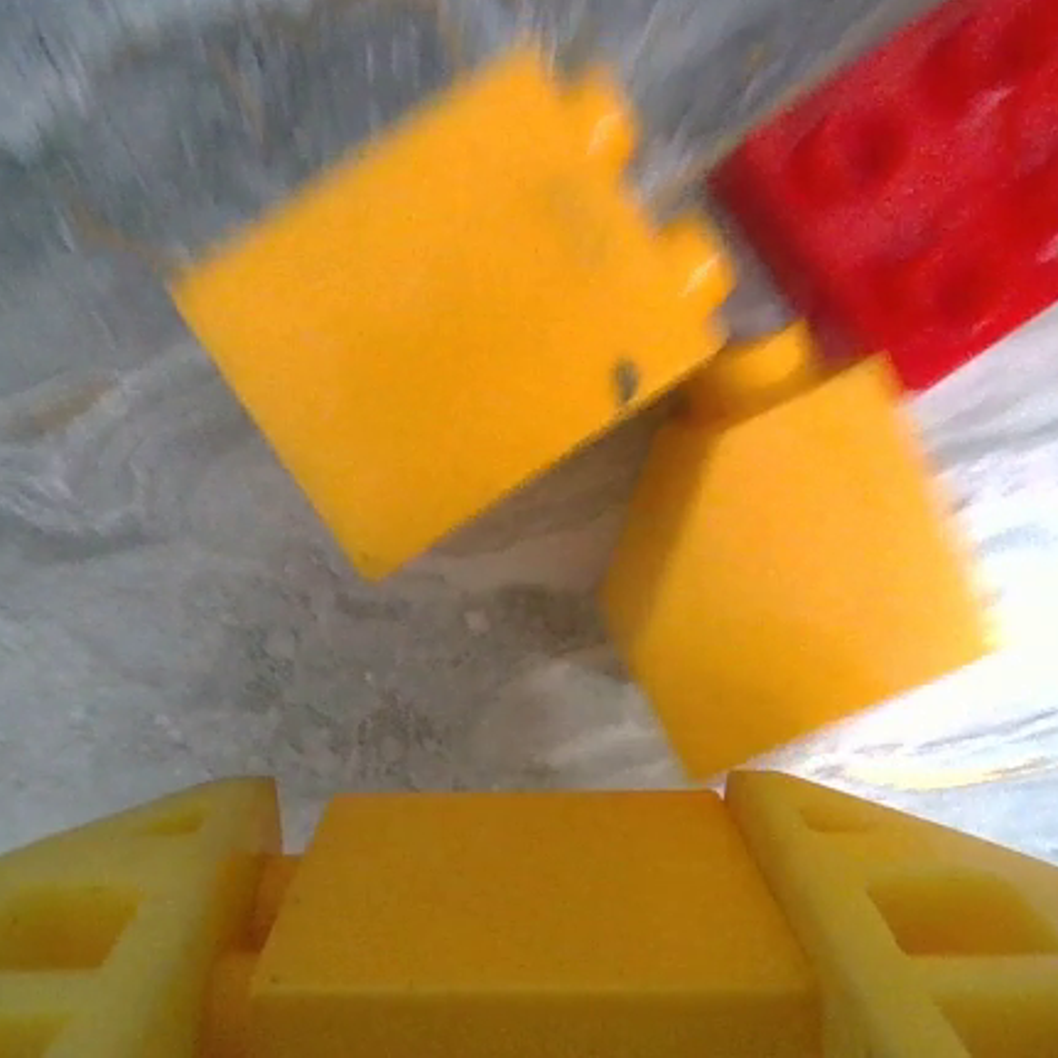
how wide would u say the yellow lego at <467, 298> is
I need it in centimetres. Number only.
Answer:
3.8
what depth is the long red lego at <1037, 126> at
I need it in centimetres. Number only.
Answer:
9.3
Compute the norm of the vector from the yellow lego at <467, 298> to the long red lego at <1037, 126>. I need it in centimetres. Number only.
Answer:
5.9
